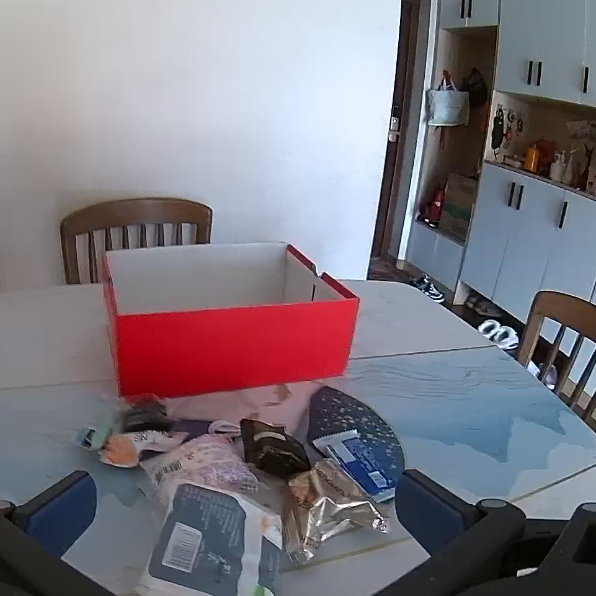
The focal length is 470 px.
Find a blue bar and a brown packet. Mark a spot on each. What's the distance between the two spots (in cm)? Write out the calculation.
Blue bar: at (356, 459), depth ≈ 42.9 cm
Brown packet: at (273, 450), depth ≈ 39.5 cm
Gap in the image plane ≈ 8.4 cm
Depth gap = 42.9 - 39.5 = 3.4 cm
Total distance = √(gap in the image plane² + depth gap²) = √(8.4² + 3.4²) = 9.1 cm
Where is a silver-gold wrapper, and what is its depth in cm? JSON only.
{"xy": [331, 509], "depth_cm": 34.3}
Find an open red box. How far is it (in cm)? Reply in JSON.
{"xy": [229, 338], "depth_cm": 49.5}
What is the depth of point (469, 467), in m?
0.444
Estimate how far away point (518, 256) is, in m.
2.230
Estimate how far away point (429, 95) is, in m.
2.652
